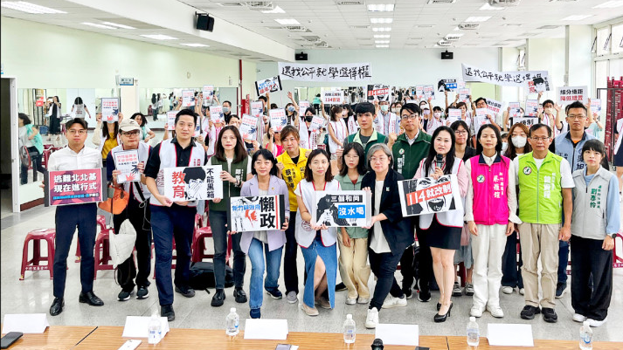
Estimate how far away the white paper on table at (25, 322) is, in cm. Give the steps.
Edges: (2, 324), (48, 323)
Physical size ~ 26.6 cm
Size in pixels = sqrt((48 - 2)**2 + (324 - 323)**2) = 46 px
Focal length ~ 510 px
Depth = focal length * physical size / size in pixels = 510 * 26.6 / 46 = 294.9 cm
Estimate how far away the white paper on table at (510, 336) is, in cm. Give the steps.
Edges: (486, 334), (532, 335)
Physical size ~ 25.4 cm
Size in pixels = sqrt((532 - 486)**2 + (335 - 334)**2) = 46 px
Depth = focal length * physical size / size in pixels = 510 * 25.4 / 46 = 281.6 cm
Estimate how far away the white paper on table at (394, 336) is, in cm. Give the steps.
Edges: (374, 333), (419, 335)
Physical size ~ 24.2 cm
Size in pixels = sqrt((419 - 374)**2 + (335 - 333)**2) = 45 px
Depth = focal length * physical size / size in pixels = 510 * 24.2 / 45 = 274.3 cm
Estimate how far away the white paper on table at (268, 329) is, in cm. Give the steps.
Edges: (244, 328), (288, 330)
Physical size ~ 25.3 cm
Size in pixels = sqrt((288 - 244)**2 + (330 - 328)**2) = 44 px
Depth = focal length * physical size / size in pixels = 510 * 25.3 / 44 = 293.2 cm
